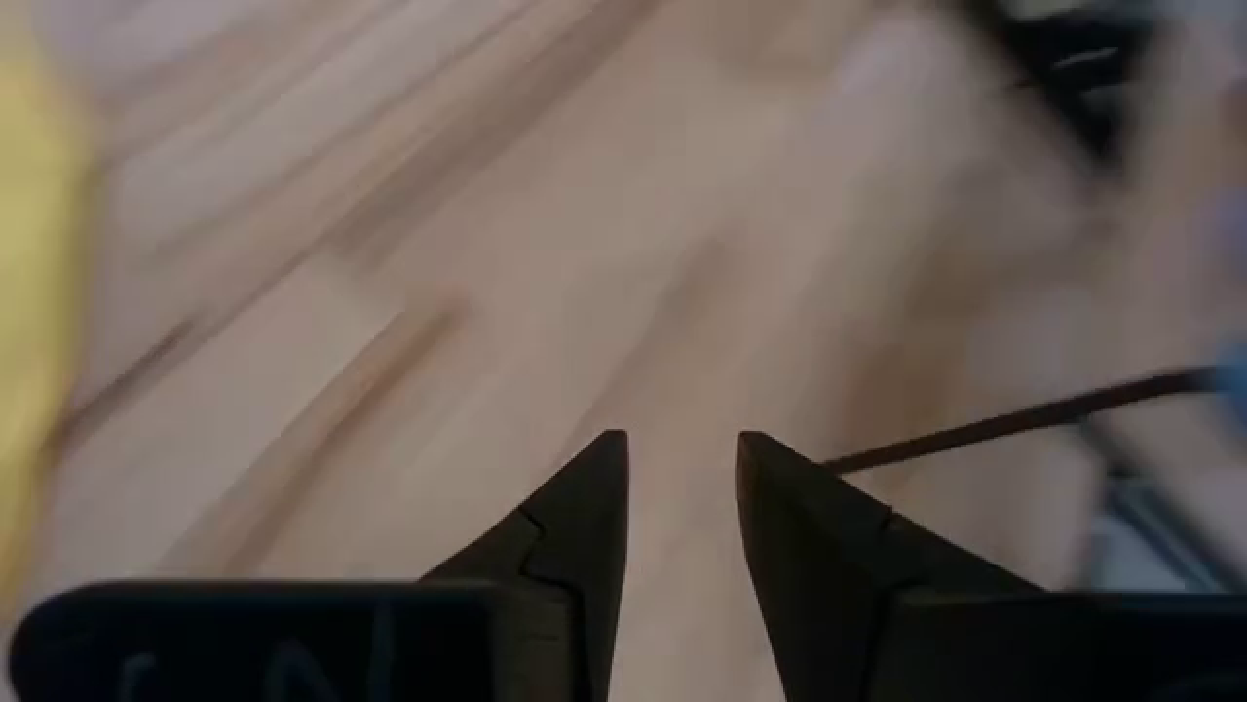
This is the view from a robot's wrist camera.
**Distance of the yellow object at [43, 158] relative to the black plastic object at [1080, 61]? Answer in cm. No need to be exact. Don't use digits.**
seventy centimetres

